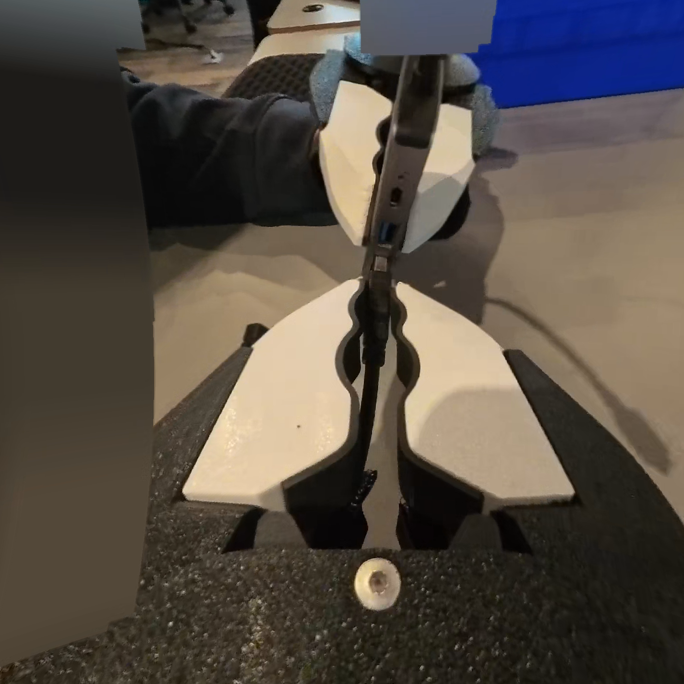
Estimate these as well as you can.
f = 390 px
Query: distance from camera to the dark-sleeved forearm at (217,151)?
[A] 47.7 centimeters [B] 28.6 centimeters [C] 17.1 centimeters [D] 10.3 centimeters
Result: B
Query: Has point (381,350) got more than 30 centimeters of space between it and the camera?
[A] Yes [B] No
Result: B
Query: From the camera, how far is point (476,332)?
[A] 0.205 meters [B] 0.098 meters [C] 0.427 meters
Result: B
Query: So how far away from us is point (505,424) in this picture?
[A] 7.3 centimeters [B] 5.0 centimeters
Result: A
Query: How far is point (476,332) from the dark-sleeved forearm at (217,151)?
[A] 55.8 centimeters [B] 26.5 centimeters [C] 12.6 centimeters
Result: B
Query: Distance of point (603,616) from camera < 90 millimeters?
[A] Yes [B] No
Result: A
